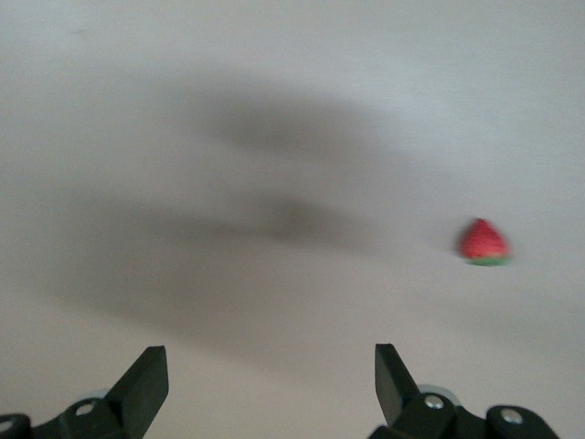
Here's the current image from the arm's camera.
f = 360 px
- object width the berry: 41 mm
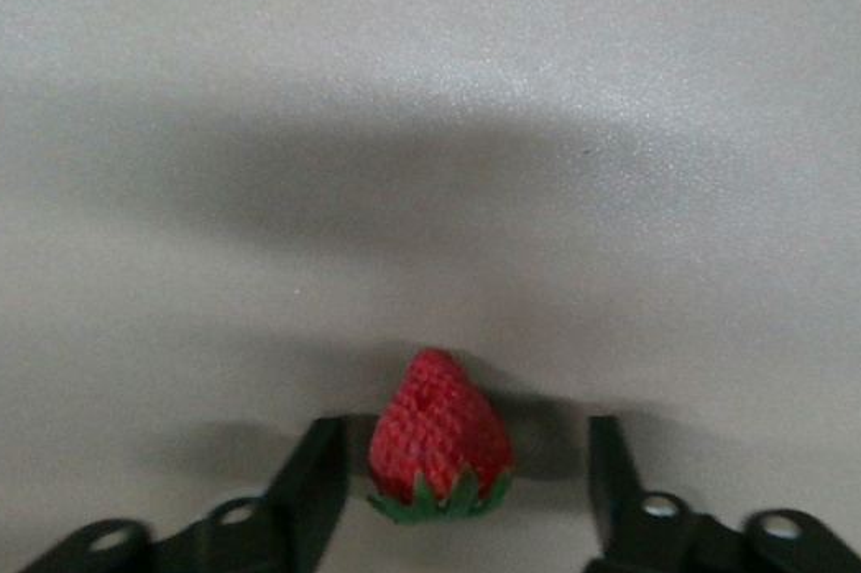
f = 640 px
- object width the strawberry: 30 mm
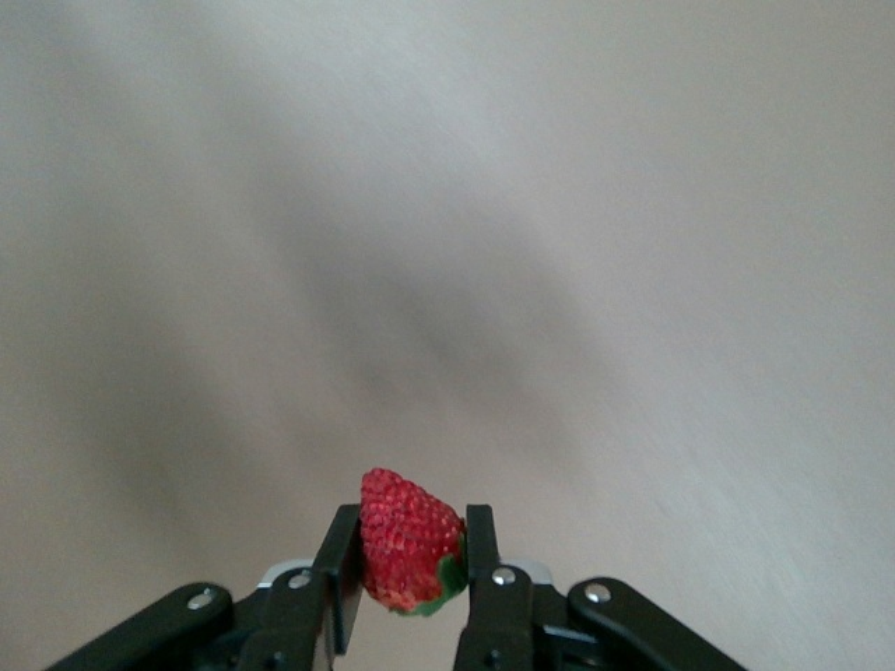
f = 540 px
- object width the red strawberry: 28 mm
